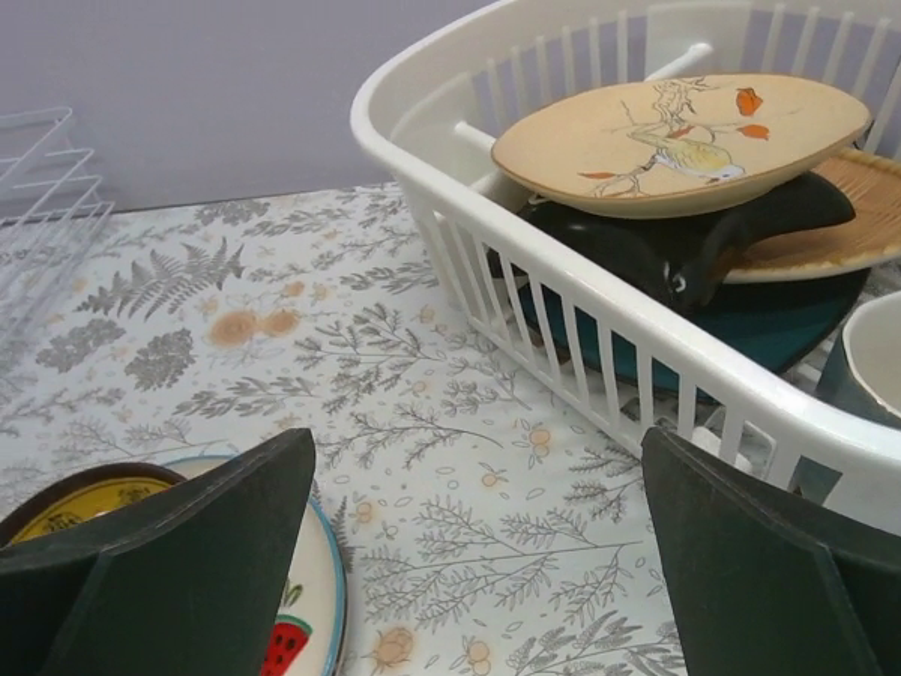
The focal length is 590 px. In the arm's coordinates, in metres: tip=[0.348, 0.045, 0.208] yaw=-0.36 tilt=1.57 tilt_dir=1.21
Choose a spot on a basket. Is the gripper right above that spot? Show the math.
Basket: pixel (428, 113)
Going straight down, the gripper lands at: (539, 649)
Error right in the picture: about -0.044 m
Error up in the picture: about 0.295 m
Picture right, in the arm's axes = (cos(yaw), sin(yaw)) = (cos(-0.36), sin(-0.36)) = (0.936, -0.352)
Picture up, in the arm's axes = (-sin(yaw), cos(yaw)) = (0.352, 0.936)
Move = error right * picture right + error up * picture up = -0.044 * (0.936, -0.352) + 0.295 * (0.352, 0.936) = (0.063, 0.292) m
New position = tip + move = (0.348, 0.045) + (0.063, 0.292) = (0.411, 0.337) m
Distance to move = sqrt(0.063^2 + 0.292^2) = 0.299 m
Lined up (within 0.02 m)? 0.299 >= 0.02, so no
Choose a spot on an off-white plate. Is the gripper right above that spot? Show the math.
Off-white plate: pixel (685, 146)
Going straight down, the gripper lands at: (539, 649)
Error right in the picture: about 0.113 m
Error up in the picture: about 0.248 m
Picture right, in the arm's axes = (cos(yaw), sin(yaw)) = (cos(-0.36), sin(-0.36)) = (0.936, -0.352)
Picture up, in the arm's axes = (-sin(yaw), cos(yaw)) = (0.352, 0.936)
Move = error right * picture right + error up * picture up = 0.113 * (0.936, -0.352) + 0.248 * (0.352, 0.936) = (0.193, 0.192) m
New position = tip + move = (0.348, 0.045) + (0.193, 0.192) = (0.541, 0.237) m
Distance to move = sqrt(0.193^2 + 0.192^2) = 0.272 m
Lined up (within 0.02 m)? 0.272 >= 0.02, so no
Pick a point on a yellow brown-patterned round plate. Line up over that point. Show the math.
Yellow brown-patterned round plate: pixel (87, 494)
Going straight down, the gripper lands at: (539, 649)
Error right in the picture: about -0.231 m
Error up in the picture: about 0.067 m
Picture right, in the arm's axes = (cos(yaw), sin(yaw)) = (cos(-0.36), sin(-0.36)) = (0.936, -0.352)
Picture up, in the arm's axes = (-sin(yaw), cos(yaw)) = (0.352, 0.936)
Move = error right * picture right + error up * picture up = -0.231 * (0.936, -0.352) + 0.067 * (0.352, 0.936) = (-0.193, 0.144) m
New position = tip + move = (0.348, 0.045) + (-0.193, 0.144) = (0.155, 0.189) m
Distance to move = sqrt((-0.193)^2 + 0.144^2) = 0.241 m
Lined up before the move (within 0.02 m)? 0.241 >= 0.02, so no
